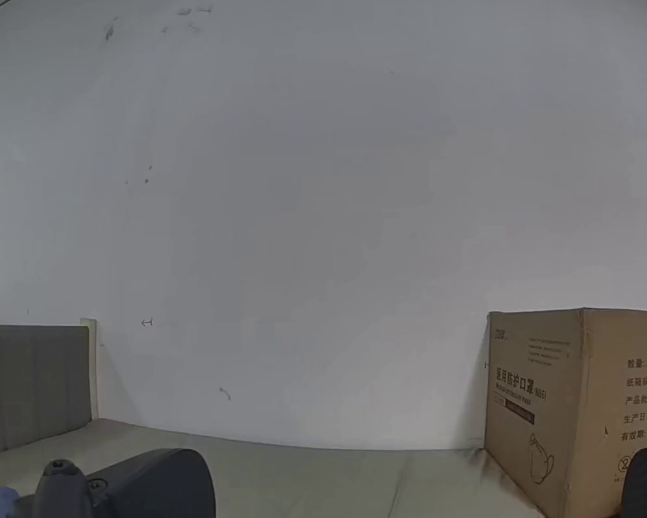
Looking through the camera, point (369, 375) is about 1.21m away.
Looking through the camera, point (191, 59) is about 1.52m away.
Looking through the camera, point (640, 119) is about 1.27m away.
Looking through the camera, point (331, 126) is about 1.38m away.
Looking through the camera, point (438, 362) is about 1.20m away.
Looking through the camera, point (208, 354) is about 1.28m away.
